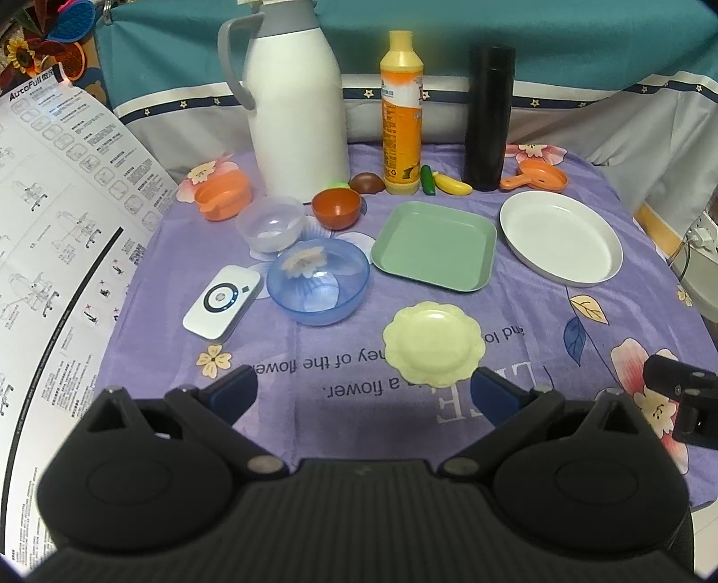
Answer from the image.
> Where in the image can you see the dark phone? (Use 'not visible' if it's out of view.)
not visible
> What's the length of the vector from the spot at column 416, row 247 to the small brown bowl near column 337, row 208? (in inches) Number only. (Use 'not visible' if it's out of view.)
4.8
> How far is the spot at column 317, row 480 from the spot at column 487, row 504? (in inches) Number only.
1.3
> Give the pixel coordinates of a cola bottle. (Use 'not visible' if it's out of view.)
not visible
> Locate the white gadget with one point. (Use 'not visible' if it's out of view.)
column 222, row 302
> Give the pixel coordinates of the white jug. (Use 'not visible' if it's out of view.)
column 295, row 98
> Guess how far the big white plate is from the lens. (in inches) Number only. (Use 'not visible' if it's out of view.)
15.8
